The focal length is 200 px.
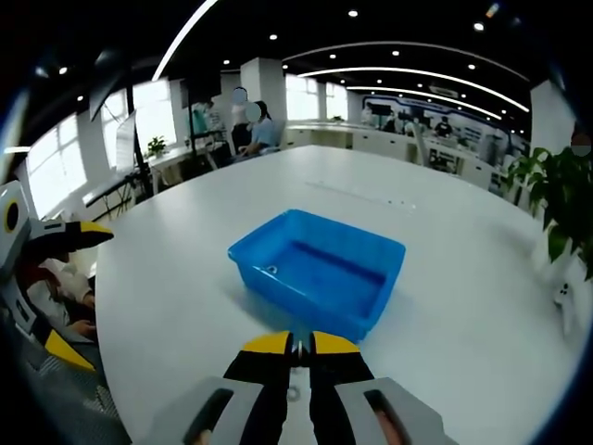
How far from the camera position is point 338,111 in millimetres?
5229

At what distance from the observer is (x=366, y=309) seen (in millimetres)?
196

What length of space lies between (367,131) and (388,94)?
3920 mm

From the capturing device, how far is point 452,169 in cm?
327.7

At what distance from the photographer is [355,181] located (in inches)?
21.06

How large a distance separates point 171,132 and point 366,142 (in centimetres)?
399.5

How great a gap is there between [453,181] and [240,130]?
2.63 metres

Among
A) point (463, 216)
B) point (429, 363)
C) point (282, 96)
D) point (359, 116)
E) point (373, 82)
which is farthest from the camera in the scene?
point (359, 116)

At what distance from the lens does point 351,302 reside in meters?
0.20

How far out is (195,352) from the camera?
0.15m

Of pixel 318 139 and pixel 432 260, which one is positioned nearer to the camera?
pixel 432 260

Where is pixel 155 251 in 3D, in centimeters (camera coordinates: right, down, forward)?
(-27.0, 2.8, 29.6)

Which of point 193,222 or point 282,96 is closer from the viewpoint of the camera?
point 193,222

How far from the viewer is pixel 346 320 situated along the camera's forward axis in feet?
0.46

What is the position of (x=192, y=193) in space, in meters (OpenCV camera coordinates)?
(-0.328, -0.133, 0.531)

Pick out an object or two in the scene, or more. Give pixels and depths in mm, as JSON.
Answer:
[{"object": "container", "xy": [315, 270], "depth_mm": 249}]

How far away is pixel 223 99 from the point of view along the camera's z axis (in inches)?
137.80

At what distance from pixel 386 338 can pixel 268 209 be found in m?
0.32
